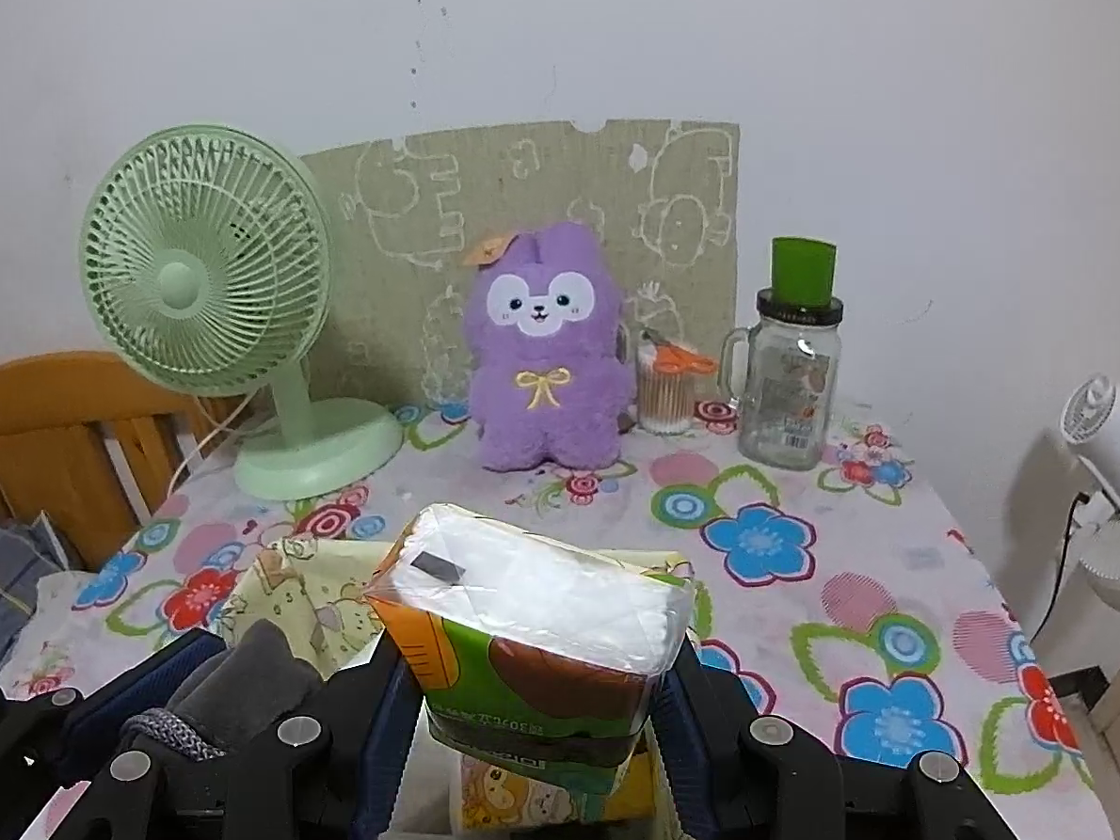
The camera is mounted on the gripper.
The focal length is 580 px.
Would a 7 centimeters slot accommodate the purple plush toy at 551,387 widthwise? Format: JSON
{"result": false}
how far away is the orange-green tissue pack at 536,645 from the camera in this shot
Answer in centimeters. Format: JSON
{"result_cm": 9.0}
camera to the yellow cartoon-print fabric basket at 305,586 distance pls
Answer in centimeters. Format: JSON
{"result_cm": 26.9}
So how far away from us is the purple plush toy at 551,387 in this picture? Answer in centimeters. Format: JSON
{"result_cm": 46.1}
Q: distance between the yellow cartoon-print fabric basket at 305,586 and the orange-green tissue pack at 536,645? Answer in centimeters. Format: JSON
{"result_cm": 21.4}
